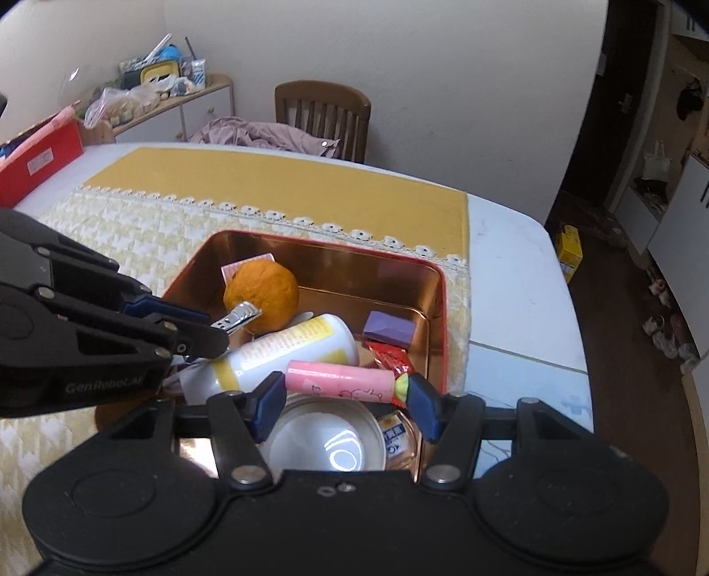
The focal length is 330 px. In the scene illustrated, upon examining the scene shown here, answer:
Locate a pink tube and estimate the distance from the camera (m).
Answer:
(338, 380), 0.141 m

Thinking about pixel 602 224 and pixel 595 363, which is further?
pixel 602 224

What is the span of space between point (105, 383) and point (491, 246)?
0.391 meters

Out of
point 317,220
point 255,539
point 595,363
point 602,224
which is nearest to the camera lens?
point 255,539

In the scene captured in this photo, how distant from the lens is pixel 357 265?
252 mm

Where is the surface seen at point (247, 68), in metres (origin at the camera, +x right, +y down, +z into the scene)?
(-0.384, -0.897, 0.983)

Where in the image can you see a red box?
(40, 160)

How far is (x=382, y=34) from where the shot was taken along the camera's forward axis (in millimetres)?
803

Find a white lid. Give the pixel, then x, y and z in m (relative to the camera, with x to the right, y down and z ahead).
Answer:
[330,438], at (-0.010, 0.073, 0.168)

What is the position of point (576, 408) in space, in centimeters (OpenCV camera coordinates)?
(19.6, 9.1, 22.4)

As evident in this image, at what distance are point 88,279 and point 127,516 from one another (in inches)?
5.10

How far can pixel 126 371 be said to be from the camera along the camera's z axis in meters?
0.091

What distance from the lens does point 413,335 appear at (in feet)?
0.788

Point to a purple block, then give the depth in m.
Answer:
(390, 328), 0.244 m

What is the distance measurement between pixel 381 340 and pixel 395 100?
102.6cm

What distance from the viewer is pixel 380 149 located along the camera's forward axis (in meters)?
1.111

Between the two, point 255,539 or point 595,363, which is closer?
point 255,539

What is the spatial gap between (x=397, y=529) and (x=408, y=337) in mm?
198

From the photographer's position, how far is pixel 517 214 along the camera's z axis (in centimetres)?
43.2

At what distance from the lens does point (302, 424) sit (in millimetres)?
175

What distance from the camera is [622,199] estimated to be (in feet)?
6.349

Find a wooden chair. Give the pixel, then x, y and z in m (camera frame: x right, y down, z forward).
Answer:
(323, 113), at (-0.087, -0.665, 1.018)

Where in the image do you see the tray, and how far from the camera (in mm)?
(443, 319), 199 mm
